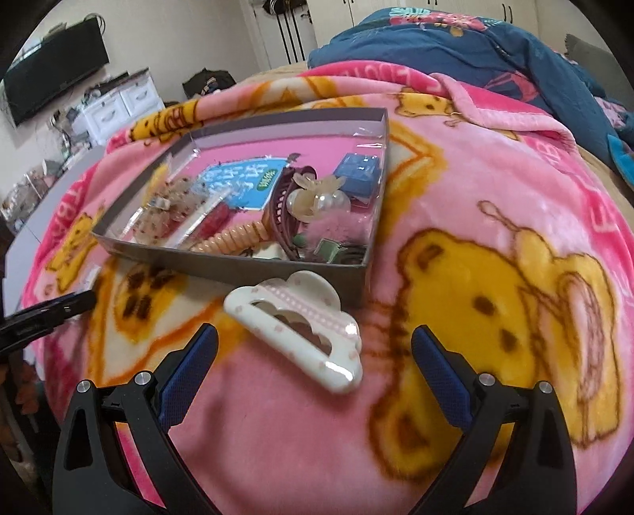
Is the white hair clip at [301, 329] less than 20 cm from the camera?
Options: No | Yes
Yes
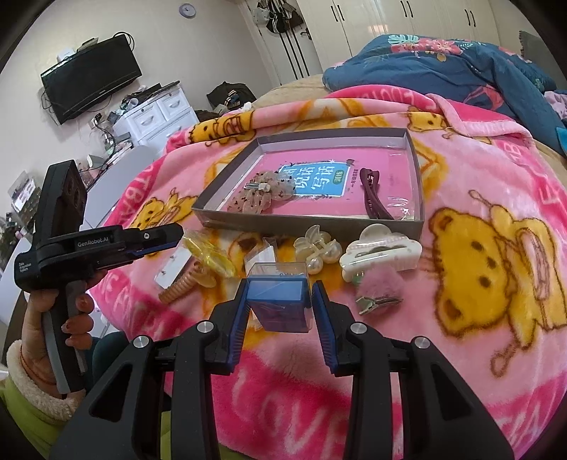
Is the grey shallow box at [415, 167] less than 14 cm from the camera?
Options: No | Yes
No
